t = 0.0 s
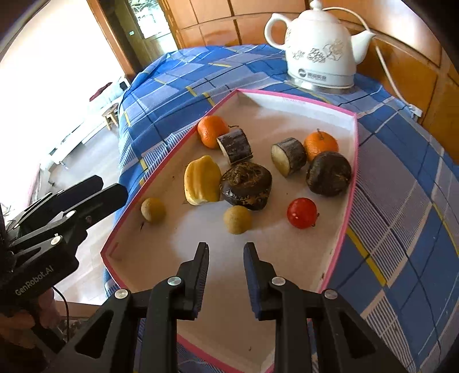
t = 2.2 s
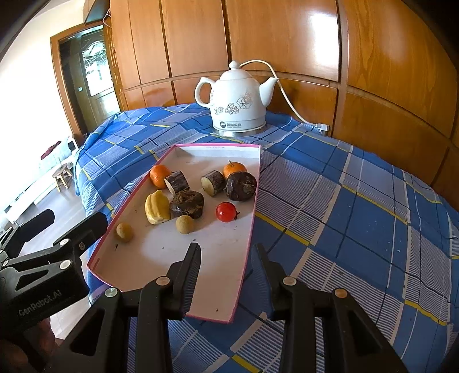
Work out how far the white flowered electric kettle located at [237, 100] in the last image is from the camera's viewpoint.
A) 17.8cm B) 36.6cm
B
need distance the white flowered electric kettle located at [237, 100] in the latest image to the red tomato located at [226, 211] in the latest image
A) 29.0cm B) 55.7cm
A
